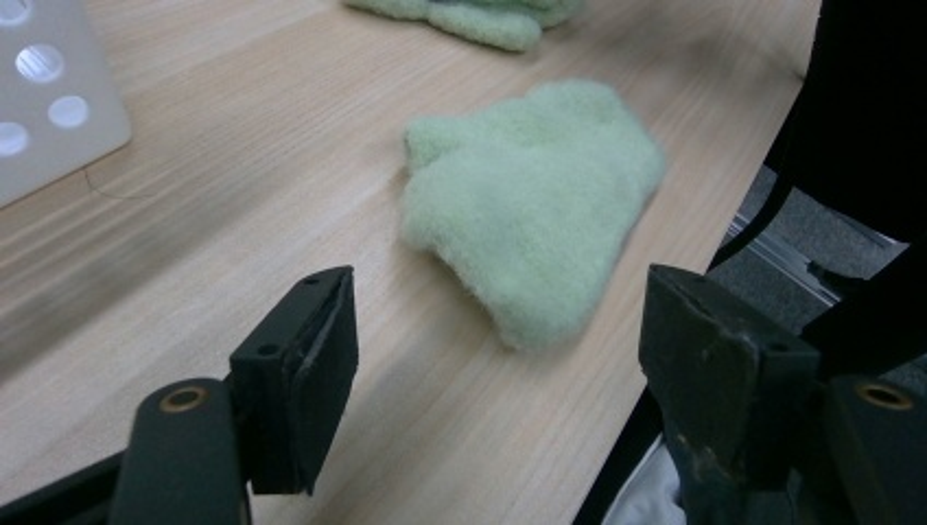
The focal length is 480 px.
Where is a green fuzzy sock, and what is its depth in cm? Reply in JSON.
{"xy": [536, 171], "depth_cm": 15.7}
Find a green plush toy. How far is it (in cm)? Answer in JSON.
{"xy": [503, 25], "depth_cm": 20.8}
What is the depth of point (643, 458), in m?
0.227
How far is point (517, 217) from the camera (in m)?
0.142
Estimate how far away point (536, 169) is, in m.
0.158
